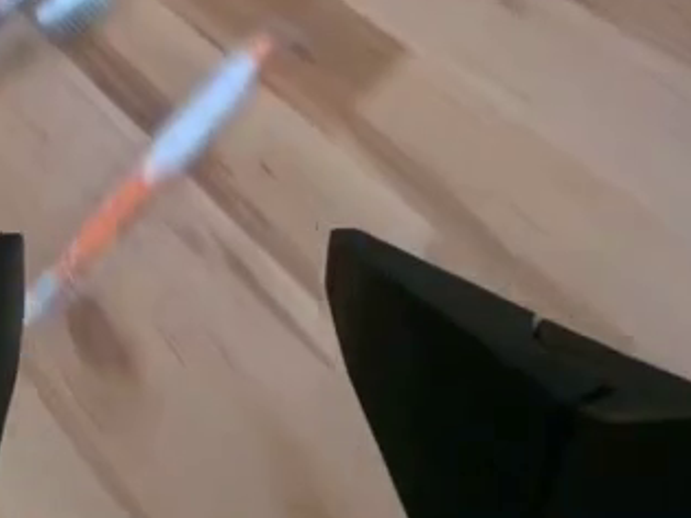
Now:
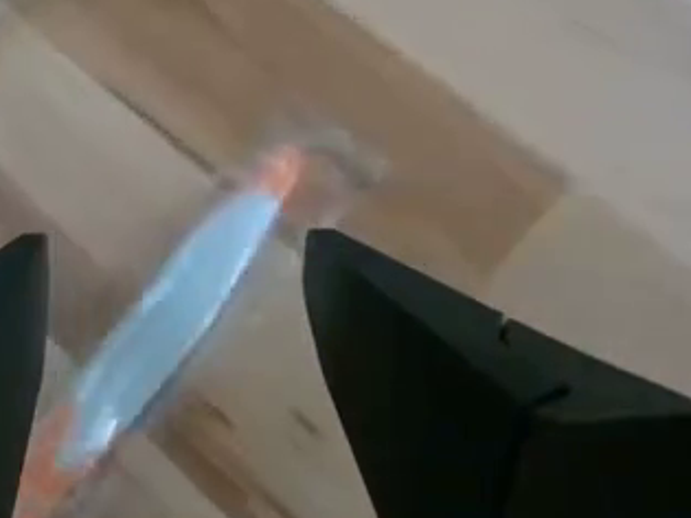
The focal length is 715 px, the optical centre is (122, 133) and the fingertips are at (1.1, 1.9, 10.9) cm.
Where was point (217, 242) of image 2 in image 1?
[222, 82]
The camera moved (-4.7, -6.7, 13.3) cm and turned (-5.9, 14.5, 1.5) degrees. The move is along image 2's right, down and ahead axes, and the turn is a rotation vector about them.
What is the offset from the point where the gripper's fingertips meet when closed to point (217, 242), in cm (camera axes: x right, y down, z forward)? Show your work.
Same point in image 1: (222, 82)
Lens distortion: small
Without the rotation = (222, 82) rotated by (5.9, -14.5, -1.5) degrees = (38, 7)
Shift in y = 7 − 242 = -235 px
Pixels from centre = 7 − 133 = -126 px
Depth = (focal length × move down − pixels from centre × move ahead) / shift = (715 × (-6.7) − (-126) × 13.3) / (-235) = (-4790.5 − (-1675.8)) / (-235) = -3114.7 / (-235) = 13.3 cm
Right of the camera = (x − centre x) × depth / focal length = (217 − 122) × 13.3 / 715 = 1.8 cm
Down from the camera = (y − centre y) × depth / focal length = (242 − 133) × 13.3 / 715 = 2.0 cm
From the fingertips = (right, down, depth) − fingertips = (1.8, 2.0, 13.3) − (1.1, 1.9, 10.9) = (0.7, 0.1, 2.4) cm
Between the fingers? no
